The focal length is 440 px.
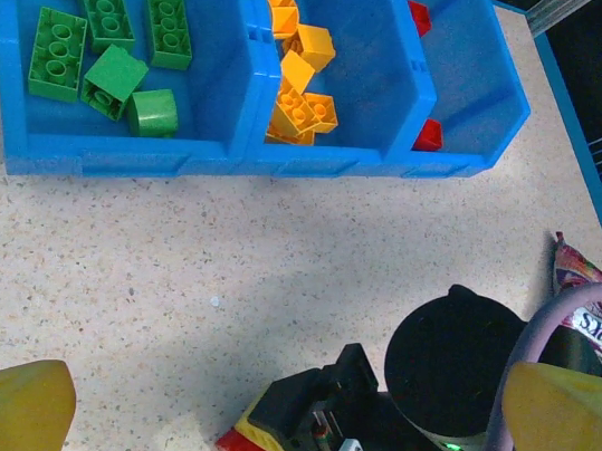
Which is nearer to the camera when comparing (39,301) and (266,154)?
(39,301)

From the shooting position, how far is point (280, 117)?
1.210 feet

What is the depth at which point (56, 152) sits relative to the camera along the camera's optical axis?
0.256 meters

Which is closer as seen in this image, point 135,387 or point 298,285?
point 135,387

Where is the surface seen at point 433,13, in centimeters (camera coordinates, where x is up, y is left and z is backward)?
(25.3, -15.8, -52.4)

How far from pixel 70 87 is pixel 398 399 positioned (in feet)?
0.995

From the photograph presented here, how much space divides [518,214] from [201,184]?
1.424 feet

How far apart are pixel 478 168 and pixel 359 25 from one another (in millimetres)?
195

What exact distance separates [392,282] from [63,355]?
0.297 meters

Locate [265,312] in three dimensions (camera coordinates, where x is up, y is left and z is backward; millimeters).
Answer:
(-71, 30, -357)

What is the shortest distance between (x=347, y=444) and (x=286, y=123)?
9.74 inches

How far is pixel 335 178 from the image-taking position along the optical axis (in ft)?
1.440

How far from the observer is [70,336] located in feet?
0.915

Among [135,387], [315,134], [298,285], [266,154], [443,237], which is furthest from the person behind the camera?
[443,237]

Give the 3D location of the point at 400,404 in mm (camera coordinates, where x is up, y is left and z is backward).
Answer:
(-69, -38, -168)

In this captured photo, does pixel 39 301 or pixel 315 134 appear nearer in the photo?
pixel 39 301

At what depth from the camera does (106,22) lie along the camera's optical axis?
1.092 ft

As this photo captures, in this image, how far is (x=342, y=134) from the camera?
1.442 feet

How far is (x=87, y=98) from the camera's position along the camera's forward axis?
319mm

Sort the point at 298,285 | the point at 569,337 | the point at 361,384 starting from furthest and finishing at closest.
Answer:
1. the point at 298,285
2. the point at 361,384
3. the point at 569,337

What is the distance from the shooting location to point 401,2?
387 mm

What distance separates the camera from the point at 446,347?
6.73 inches

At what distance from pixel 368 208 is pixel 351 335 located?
0.132m
